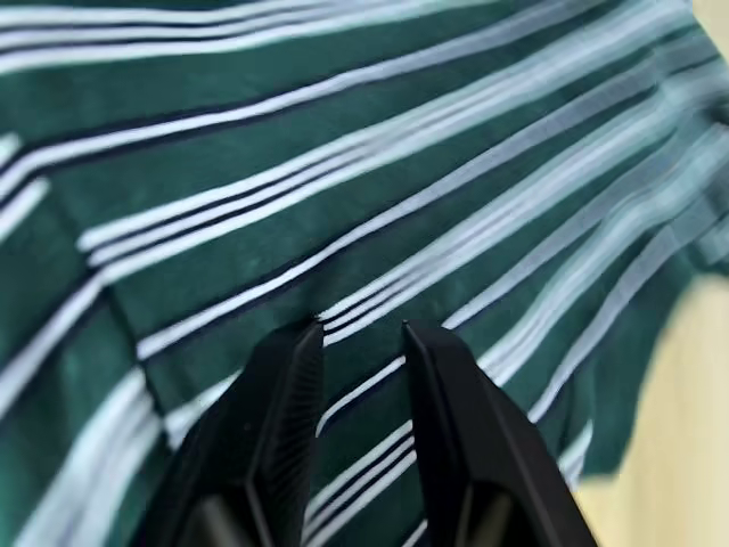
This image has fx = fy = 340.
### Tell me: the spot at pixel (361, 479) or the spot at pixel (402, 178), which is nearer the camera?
The spot at pixel (361, 479).

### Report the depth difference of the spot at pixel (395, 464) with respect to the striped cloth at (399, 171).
-2.2 centimeters.

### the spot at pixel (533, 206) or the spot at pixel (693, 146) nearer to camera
The spot at pixel (533, 206).

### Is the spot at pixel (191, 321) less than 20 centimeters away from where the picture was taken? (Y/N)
Y.

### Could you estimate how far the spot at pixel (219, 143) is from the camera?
10.6 centimeters.

